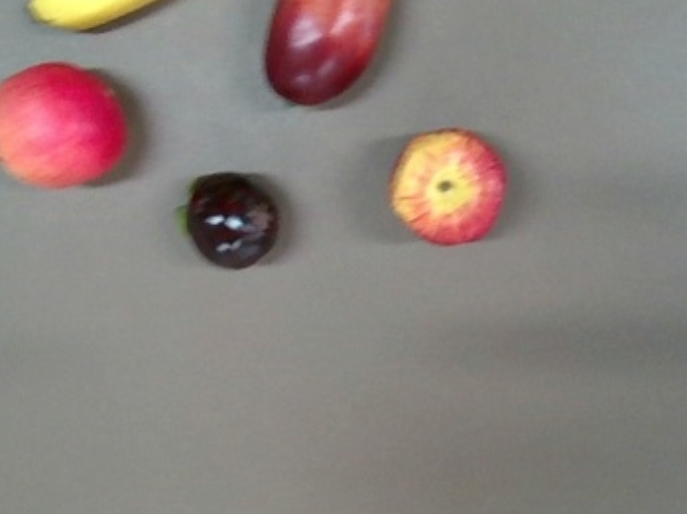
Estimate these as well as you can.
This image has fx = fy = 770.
how far between the apple at (451, 188) and point (26, 467)
(A) 380 mm
(B) 705 mm
=> (A) 380 mm
The apple at (451, 188) nearer to the lens than point (504, 312)?
(A) Yes
(B) No
=> (A) Yes
How far into the scene is point (617, 257), counting from the camera?
(A) 509 mm
(B) 2227 mm
(C) 1065 mm
(D) 243 mm
=> (A) 509 mm
Compute the depth of point (117, 294) in camera coordinates.
(A) 869 mm
(B) 540 mm
=> (B) 540 mm
Tell me the distance from the viewpoint to point (180, 197).
(A) 526 mm
(B) 946 mm
(C) 1701 mm
=> (A) 526 mm
